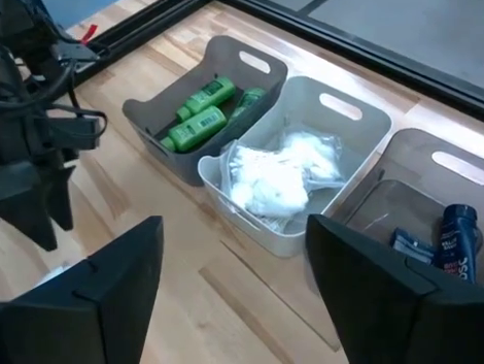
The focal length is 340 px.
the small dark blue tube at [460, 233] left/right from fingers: Right 9.4 inches.
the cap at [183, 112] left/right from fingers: Left 2.0 inches.
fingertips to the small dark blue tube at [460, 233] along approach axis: 7.8 inches.
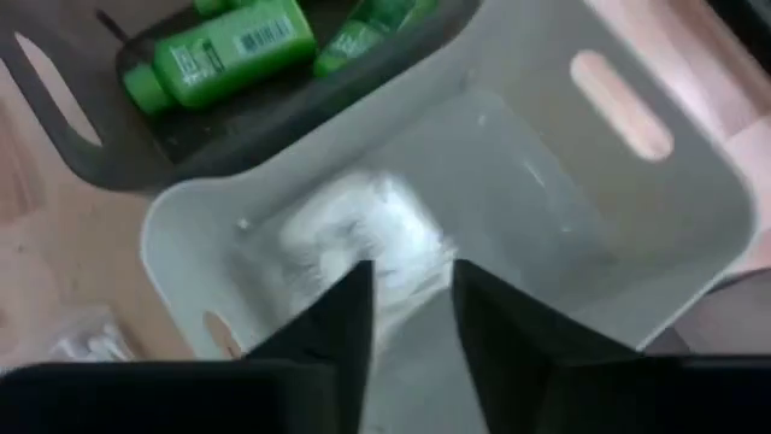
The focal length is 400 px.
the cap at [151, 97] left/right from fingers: Left 5.1 inches.
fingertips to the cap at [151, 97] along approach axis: 4.5 inches.
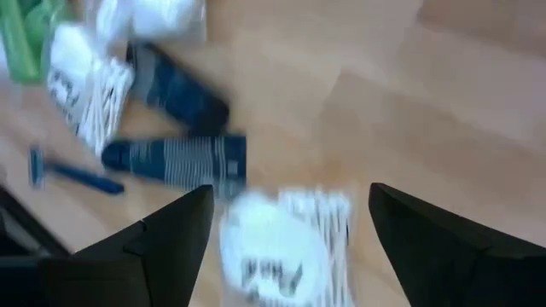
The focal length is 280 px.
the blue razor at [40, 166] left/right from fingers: Left 9.7 inches.
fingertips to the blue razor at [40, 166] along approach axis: 6.3 inches.
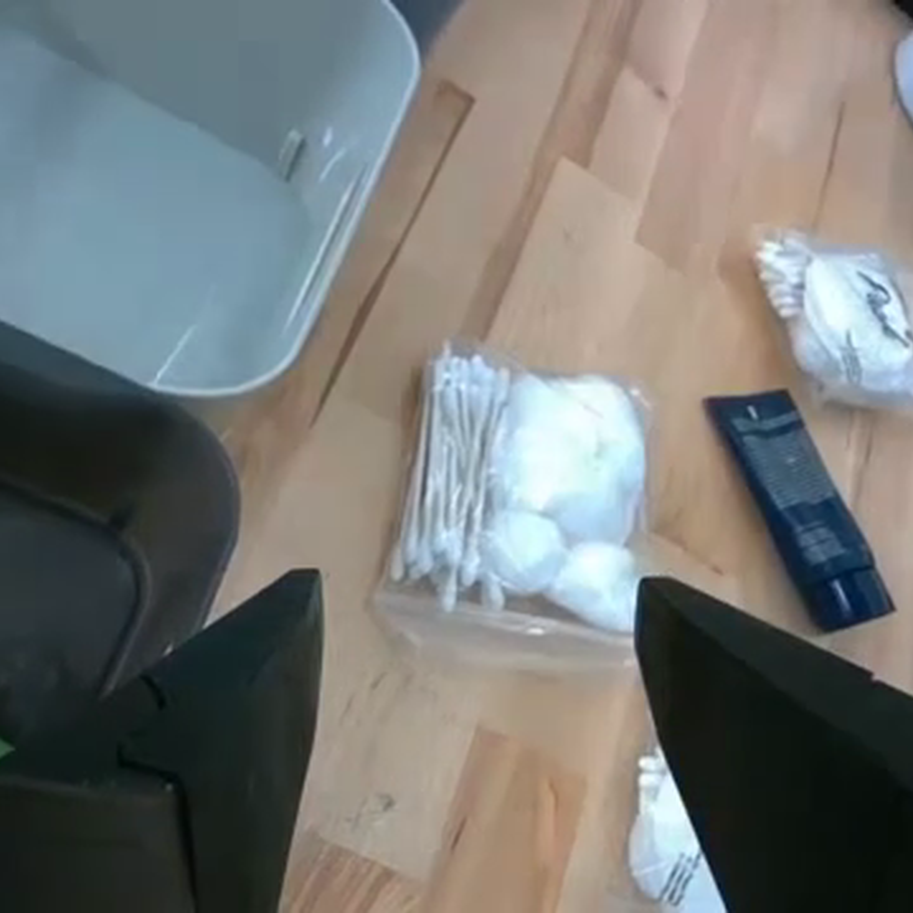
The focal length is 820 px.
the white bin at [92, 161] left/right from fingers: Left 4.5 inches.
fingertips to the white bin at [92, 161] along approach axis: 7.4 inches.
